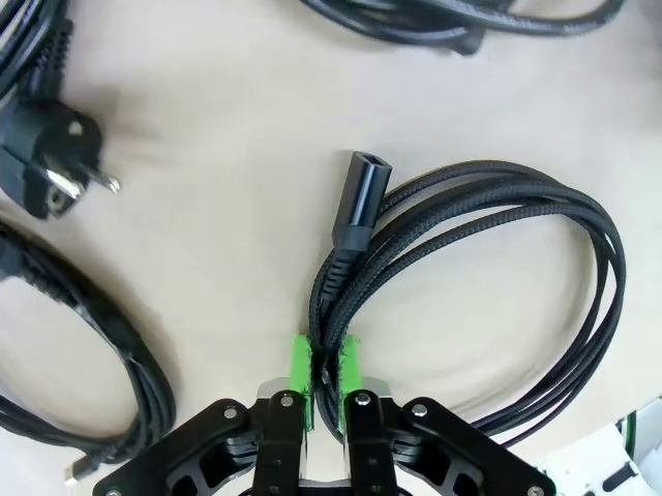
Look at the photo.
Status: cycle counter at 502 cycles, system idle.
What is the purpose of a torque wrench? A torque wrench is used to tighten fasteners to a specified torque.
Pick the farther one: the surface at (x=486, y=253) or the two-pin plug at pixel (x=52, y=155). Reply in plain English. Checking the surface at (x=486, y=253) against the two-pin plug at pixel (x=52, y=155), the farther from the camera turns out to be the surface at (x=486, y=253).
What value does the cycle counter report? 502 cycles
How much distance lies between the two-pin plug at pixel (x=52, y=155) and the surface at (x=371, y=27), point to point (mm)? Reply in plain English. A straight line from the two-pin plug at pixel (x=52, y=155) to the surface at (x=371, y=27) would be 102 mm long.
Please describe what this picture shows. A gripper with black jaws and green fingertips holds a coiled black cable above a pale surface, with other black cables lying nearby.
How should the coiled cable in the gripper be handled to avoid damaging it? Gently, without sharp bends or pulling.
